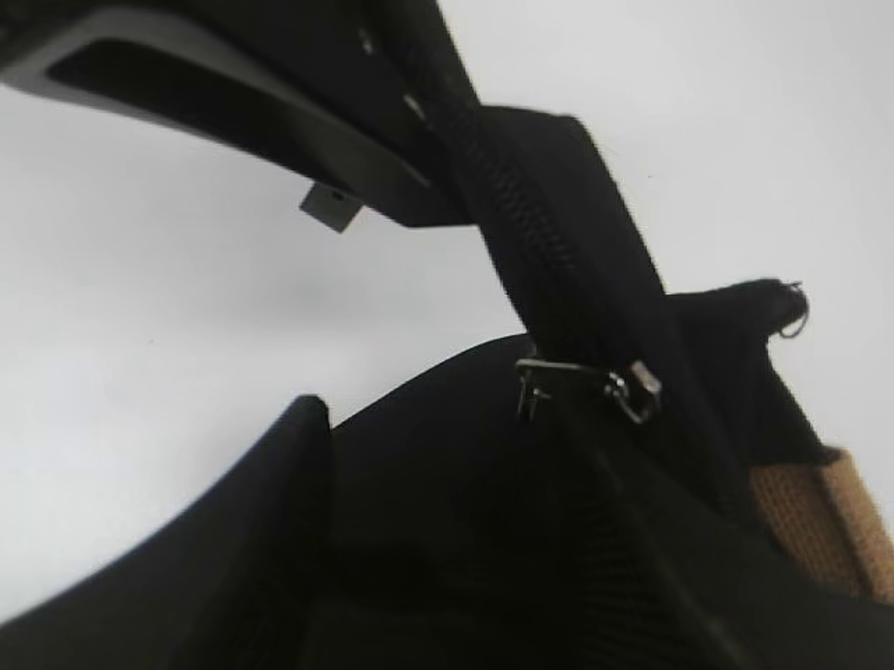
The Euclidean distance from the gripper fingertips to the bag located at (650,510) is 4.6 centimetres.
